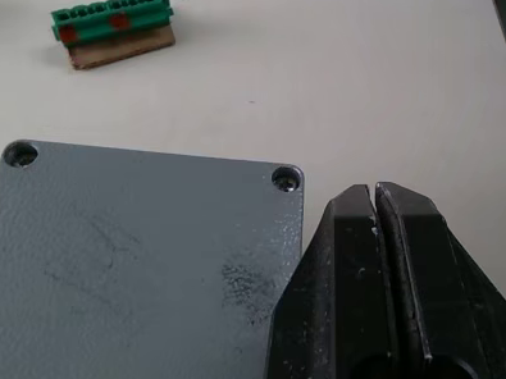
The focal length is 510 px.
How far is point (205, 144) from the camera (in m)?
0.20
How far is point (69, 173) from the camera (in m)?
0.12
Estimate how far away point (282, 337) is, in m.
0.06
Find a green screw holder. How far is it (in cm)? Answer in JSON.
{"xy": [81, 24], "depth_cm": 20.6}
